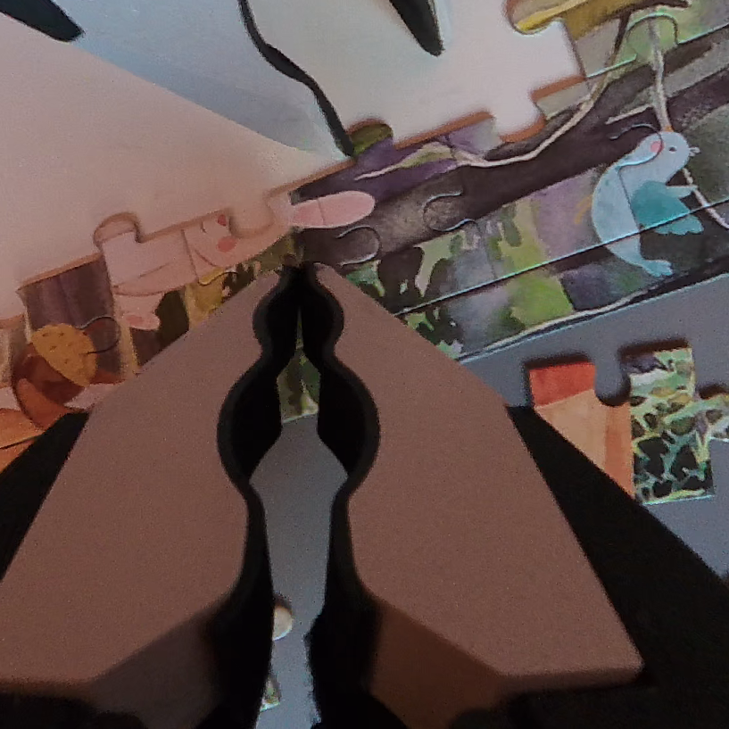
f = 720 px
What's the depth of the spot at [146, 37] in this frame?
[A] 11mm
[B] 51mm
[C] 112mm
[D] 23mm
Answer:
[C]
I'm checking: the spot at [256, 672] further than 85mm from the camera?
[A] Yes
[B] No
Answer:
[A]
Where along the depth axis is the spot at [640, 389], counting from the camera?
[A] 158mm
[B] 491mm
[C] 278mm
[D] 89mm
Answer:
[A]
Please tell me the depth of the spot at [541, 492] as seen from the camera.
[A] 61mm
[B] 86mm
Answer:
[B]
How much distance separates the camera from the spot at [178, 118]?
[A] 107mm
[B] 159mm
[C] 235mm
[D] 72mm
Answer:
[B]
How far apart are the spot at [640, 389] and the spot at [441, 2] in real space, point to point?
[A] 55mm
[B] 89mm
Answer:
[B]
